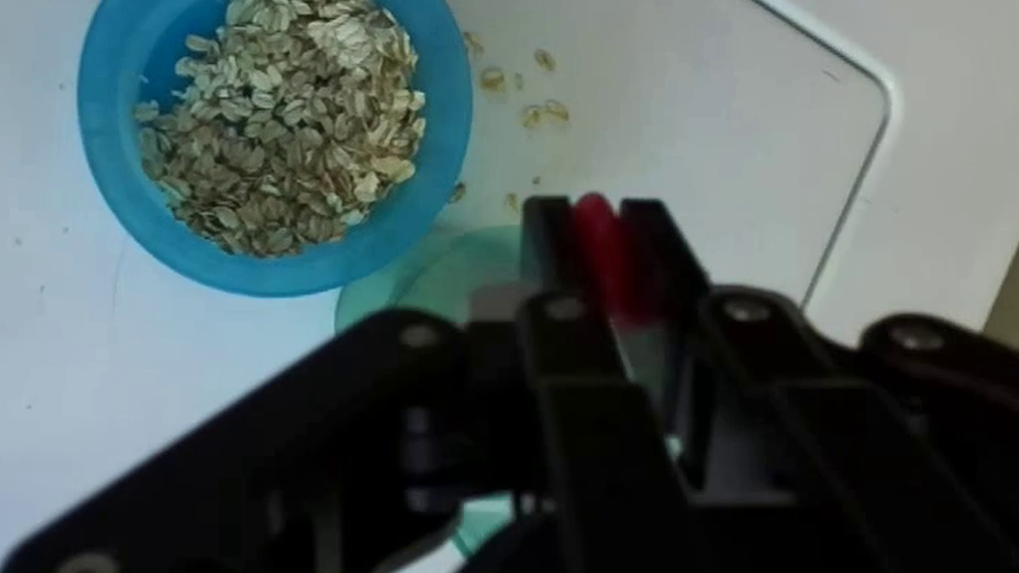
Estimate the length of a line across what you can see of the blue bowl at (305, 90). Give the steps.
Actual size ~ 12.1 cm
Opposite edges: (84, 146), (462, 51)
Size in pixels = sqrt((462 - 84)**2 + (146 - 51)**2) = 390 px
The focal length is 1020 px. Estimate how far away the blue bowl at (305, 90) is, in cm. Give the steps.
Distance = focal length * actual size / size in pixels = 1020 * 12.1 / 390 = 31.6 cm
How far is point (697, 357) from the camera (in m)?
0.127
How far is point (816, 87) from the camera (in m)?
0.420
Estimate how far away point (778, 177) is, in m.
0.415
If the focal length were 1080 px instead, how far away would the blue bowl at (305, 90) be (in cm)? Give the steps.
Distance = focal length * actual size / size in pixels = 1080 * 12.1 / 390 = 33.5 cm
